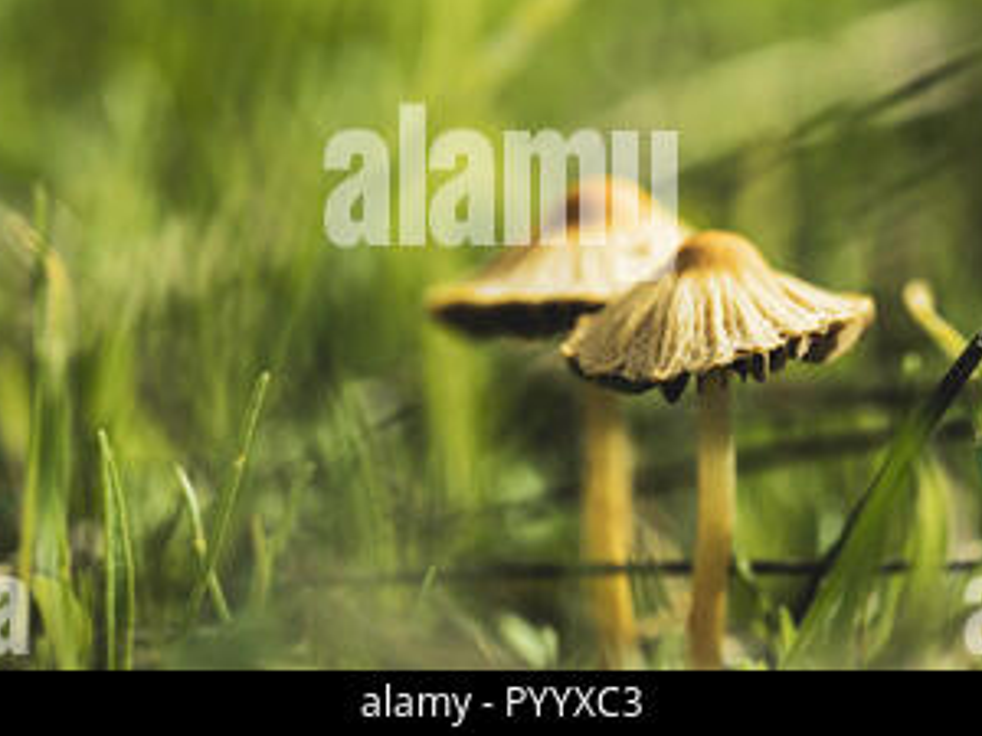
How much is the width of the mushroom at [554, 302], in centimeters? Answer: Close to 2.2 cm.
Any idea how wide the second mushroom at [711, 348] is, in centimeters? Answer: Probably around 2.3 cm.
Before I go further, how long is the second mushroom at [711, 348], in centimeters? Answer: Looks like 3.5 cm.
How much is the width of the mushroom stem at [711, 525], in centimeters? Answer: I'd estimate 0.3 cm.
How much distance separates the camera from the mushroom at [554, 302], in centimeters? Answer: That's 21.4 cm.
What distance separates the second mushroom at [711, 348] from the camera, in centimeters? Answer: 18.7 cm.
